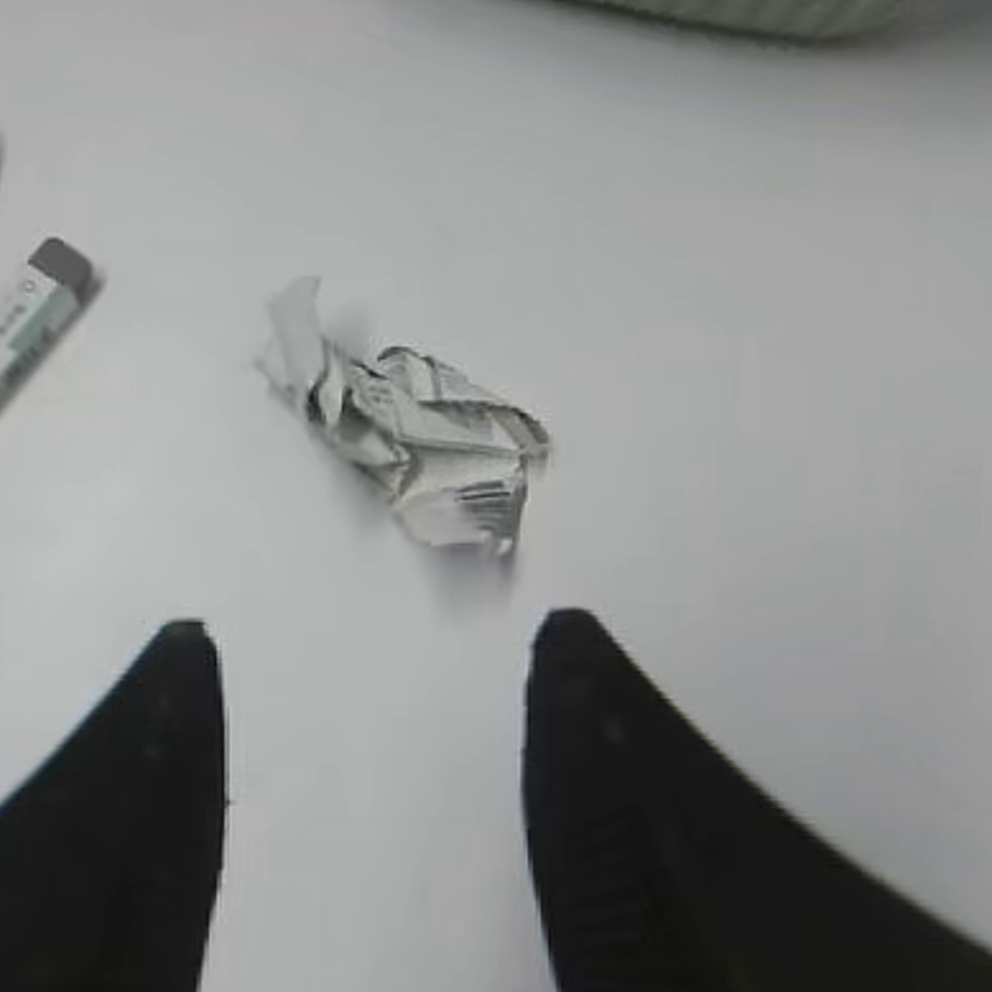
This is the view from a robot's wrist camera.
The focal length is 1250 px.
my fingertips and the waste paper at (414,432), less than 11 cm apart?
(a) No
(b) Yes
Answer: a
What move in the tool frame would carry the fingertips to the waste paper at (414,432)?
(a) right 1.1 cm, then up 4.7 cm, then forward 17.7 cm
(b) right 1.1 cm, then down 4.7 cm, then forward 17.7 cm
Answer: b
